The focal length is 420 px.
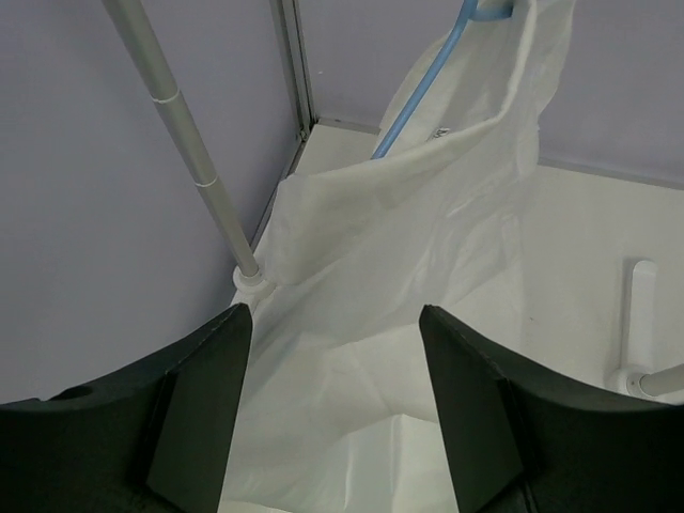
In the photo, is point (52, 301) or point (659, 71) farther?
point (659, 71)

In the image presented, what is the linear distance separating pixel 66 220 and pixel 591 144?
716mm

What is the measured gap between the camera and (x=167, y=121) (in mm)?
312

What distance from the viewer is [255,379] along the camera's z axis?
0.546 m

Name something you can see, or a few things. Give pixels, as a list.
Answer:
- shirt (428, 214)
- blue hanger (416, 95)

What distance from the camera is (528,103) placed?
0.326 metres

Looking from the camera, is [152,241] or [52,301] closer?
[52,301]

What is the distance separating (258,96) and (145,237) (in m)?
0.281

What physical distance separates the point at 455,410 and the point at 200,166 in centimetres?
31.6

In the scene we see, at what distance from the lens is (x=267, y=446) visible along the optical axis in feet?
1.708

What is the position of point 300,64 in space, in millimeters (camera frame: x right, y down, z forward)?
(-69, -315, 668)

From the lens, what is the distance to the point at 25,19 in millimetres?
259

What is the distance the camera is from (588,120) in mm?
622

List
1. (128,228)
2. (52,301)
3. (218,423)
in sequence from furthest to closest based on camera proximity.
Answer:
(128,228)
(52,301)
(218,423)

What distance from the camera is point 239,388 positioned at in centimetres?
13.4

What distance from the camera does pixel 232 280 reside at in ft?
2.147

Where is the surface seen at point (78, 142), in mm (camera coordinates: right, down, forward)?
(-204, -91, 317)

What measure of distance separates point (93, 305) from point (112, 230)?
0.230 feet
